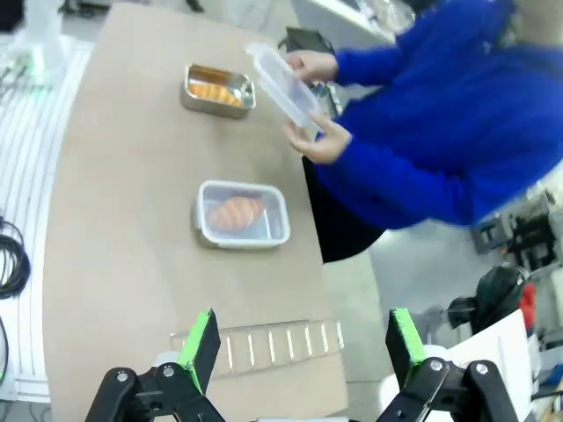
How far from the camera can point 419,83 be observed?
0.572 metres

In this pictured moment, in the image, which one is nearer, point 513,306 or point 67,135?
point 67,135

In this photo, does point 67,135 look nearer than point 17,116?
Yes

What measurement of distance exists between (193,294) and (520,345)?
148.9cm

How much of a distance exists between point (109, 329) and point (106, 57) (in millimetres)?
667

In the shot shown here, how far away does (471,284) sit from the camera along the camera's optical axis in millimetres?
2722

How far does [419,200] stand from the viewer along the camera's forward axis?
57.8cm

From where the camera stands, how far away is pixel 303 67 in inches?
25.06

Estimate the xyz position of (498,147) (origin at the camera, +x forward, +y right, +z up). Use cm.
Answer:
(46.8, 38.8, 12.6)

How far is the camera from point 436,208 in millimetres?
570

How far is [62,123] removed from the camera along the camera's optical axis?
2.258 feet

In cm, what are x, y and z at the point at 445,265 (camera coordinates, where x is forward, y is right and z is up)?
(259.8, 148.4, -42.6)

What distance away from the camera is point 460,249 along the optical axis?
2857mm

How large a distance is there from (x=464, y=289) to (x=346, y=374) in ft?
5.604

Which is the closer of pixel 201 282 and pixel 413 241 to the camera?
pixel 201 282

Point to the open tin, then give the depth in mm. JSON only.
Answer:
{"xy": [219, 89], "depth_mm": 761}

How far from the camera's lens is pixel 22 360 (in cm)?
45.0

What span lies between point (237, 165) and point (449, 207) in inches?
18.73

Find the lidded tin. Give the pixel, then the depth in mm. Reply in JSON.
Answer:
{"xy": [243, 214], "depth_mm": 649}
